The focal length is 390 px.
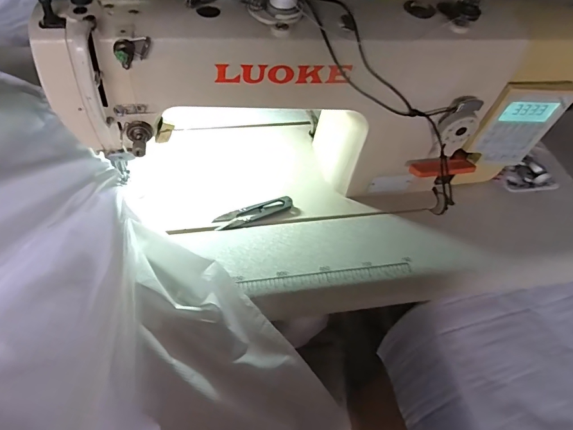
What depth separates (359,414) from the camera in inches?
40.77

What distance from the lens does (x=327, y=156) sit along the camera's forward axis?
54.0 cm

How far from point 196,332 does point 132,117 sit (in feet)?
0.742

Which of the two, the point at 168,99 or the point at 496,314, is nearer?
the point at 168,99

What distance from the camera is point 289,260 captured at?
0.458 metres

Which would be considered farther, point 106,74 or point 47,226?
point 47,226

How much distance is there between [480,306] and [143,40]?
638mm

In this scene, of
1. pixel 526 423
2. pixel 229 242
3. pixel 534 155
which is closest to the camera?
pixel 229 242

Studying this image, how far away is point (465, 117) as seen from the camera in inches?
16.51

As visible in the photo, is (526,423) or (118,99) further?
(526,423)

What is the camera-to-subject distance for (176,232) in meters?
0.449

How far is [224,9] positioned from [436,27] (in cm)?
19.5

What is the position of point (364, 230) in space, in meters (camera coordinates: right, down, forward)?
(0.096, 0.020, 0.501)

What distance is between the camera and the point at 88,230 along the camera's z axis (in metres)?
0.427

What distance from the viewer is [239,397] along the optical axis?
1.318ft

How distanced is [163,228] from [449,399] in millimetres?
504

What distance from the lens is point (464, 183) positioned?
1.826 feet

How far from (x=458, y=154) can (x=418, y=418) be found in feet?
1.499

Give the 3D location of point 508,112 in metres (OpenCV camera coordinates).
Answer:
(0.237, -0.110, 0.444)

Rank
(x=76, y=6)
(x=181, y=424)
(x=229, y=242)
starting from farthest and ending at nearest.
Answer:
(x=229, y=242)
(x=181, y=424)
(x=76, y=6)

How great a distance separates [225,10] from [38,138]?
10.75 inches

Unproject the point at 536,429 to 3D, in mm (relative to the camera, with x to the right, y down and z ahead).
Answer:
(343, 296, 573)

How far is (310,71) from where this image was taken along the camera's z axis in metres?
0.363
